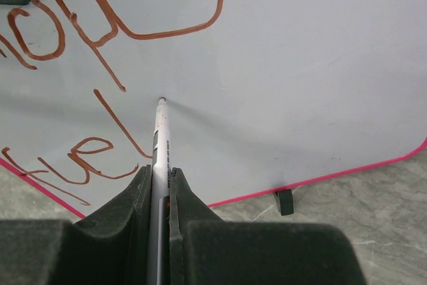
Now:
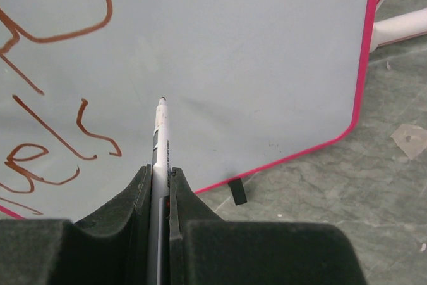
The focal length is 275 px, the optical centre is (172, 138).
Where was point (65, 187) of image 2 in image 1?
[118, 182]
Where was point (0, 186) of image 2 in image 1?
[57, 175]
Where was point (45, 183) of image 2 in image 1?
[101, 177]
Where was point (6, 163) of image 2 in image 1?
[68, 154]
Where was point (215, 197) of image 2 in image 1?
[257, 204]
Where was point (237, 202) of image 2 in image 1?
[283, 213]
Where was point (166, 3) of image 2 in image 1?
[276, 10]
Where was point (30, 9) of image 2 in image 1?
[137, 4]
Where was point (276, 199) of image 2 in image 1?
[323, 212]
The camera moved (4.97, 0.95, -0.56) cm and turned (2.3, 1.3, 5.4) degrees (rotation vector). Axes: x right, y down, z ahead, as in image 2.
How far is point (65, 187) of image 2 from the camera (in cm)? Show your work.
In image 1: (118, 182)
Lens distortion: small
Without the rotation = (118, 182) rotated by (-2.3, -1.3, -5.4) degrees = (116, 199)
Parallax in x = 116 - 65 = 51 px
Pixels from centre = 116 - 172 = -56 px
Depth = (focal length * move right - pixels from centre * move ahead) / parallax = (275 * 4.97 - (-56) * (-0.56)) / 51 = (1366.75 - 31.36) / 51 = 1335.39 / 51 = 26.2 cm
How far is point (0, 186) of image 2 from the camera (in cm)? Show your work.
In image 1: (57, 175)
Lens distortion: small
Without the rotation = (57, 175) rotated by (-2.3, -1.3, -5.4) degrees = (53, 198)
Parallax in x = 53 - 0 = 53 px
Pixels from centre = 53 - 172 = -119 px
Depth = (focal length * move right - pixels from centre * move ahead) / parallax = (275 * 4.97 - (-119) * (-0.56)) / 53 = (1366.75 - 66.64) / 53 = 1300.11 / 53 = 24.5 cm
